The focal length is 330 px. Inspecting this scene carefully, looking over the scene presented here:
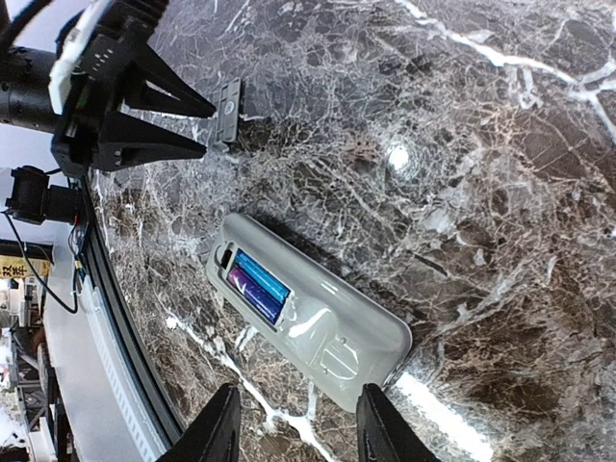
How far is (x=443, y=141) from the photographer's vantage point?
0.448 ft

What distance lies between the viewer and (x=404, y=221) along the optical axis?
0.145 metres

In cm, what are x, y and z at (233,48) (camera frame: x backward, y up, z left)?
(-25.4, 16.0, 5.7)

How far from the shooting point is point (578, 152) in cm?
9.7

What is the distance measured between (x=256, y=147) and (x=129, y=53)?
110 mm

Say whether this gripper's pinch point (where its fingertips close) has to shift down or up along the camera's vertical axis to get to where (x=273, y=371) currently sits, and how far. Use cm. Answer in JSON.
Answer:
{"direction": "down", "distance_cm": 3.0}

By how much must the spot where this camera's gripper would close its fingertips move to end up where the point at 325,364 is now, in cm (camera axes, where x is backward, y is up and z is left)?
(-4.3, -0.6, -1.1)

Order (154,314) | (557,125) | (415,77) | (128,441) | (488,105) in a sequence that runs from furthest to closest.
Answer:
(128,441)
(154,314)
(415,77)
(488,105)
(557,125)

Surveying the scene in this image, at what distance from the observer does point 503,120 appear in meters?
0.118

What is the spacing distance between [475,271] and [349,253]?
0.062 metres

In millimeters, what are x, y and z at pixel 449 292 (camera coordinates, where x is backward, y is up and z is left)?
(-128, -25, -63)

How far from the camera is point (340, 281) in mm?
148

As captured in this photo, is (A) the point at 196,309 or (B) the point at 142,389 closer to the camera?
(A) the point at 196,309

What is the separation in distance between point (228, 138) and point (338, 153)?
0.099 metres

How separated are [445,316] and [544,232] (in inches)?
2.14

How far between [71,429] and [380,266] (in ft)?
2.532

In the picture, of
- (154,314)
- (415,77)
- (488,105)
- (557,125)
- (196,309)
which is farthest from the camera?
(154,314)

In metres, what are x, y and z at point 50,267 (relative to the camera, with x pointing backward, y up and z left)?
(-0.688, -0.092, 0.646)

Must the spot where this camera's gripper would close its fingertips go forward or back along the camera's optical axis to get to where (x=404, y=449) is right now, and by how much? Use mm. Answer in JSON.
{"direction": "back", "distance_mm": 36}

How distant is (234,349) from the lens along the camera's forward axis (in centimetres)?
20.6

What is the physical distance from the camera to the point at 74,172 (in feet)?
0.615

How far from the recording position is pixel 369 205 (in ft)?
0.518

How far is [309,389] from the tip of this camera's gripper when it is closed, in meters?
0.080

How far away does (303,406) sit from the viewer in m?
0.166

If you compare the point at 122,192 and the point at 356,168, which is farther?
the point at 122,192

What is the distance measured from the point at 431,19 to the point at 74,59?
7.15 inches

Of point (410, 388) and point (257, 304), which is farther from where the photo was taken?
point (257, 304)
